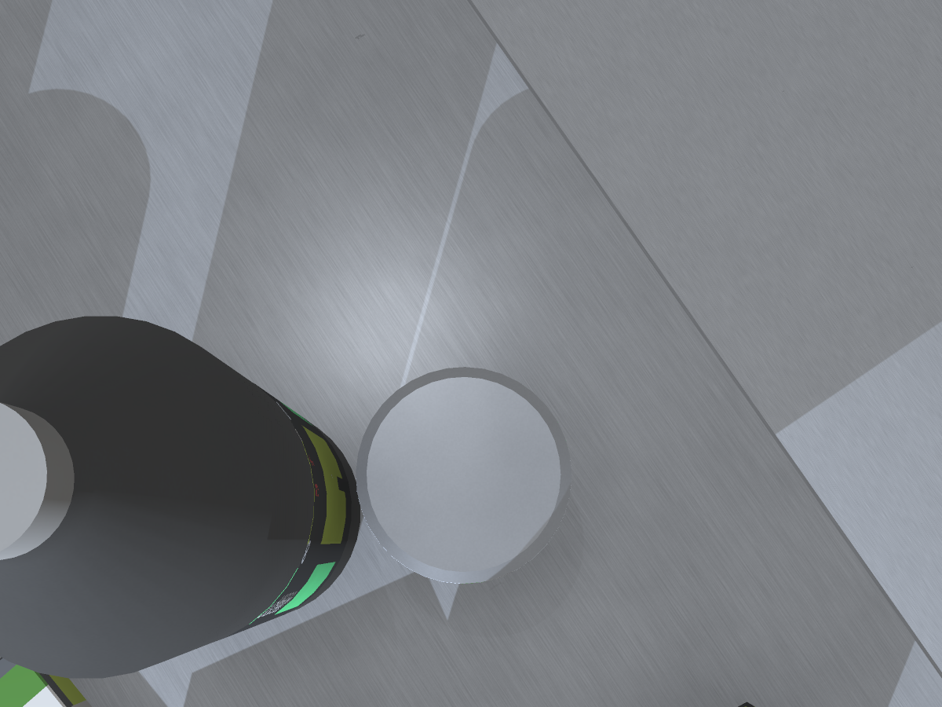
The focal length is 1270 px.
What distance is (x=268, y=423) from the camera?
0.33 metres

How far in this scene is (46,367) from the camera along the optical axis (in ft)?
0.93

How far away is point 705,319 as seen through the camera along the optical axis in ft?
4.95

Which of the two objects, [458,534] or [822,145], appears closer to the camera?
[458,534]

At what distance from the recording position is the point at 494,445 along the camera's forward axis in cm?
43.4

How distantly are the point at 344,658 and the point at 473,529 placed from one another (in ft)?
0.44

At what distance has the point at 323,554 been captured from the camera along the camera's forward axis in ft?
1.43

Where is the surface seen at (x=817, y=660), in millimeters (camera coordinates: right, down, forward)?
(144, 128, 530)

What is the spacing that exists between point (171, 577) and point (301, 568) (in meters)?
0.11

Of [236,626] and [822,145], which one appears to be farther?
[822,145]

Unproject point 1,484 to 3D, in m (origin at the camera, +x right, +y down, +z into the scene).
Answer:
(-0.086, 0.024, 0.232)

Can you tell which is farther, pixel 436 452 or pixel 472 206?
pixel 472 206

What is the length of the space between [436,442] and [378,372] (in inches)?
4.72

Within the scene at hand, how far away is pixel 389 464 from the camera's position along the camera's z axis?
0.43 metres

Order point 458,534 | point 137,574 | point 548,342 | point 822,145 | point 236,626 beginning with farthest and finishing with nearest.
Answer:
point 822,145 → point 548,342 → point 458,534 → point 236,626 → point 137,574

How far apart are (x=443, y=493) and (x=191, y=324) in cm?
17.5

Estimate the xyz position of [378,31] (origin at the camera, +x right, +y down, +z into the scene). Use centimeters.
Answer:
(-4.1, -14.4, 57.1)

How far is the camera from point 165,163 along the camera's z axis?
56.2cm

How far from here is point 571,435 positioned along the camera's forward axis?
54.4 cm

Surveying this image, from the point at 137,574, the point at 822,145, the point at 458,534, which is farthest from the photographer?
the point at 822,145

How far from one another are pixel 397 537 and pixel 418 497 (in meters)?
0.01

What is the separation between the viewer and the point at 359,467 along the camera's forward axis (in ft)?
1.43

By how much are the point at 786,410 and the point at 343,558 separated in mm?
1067
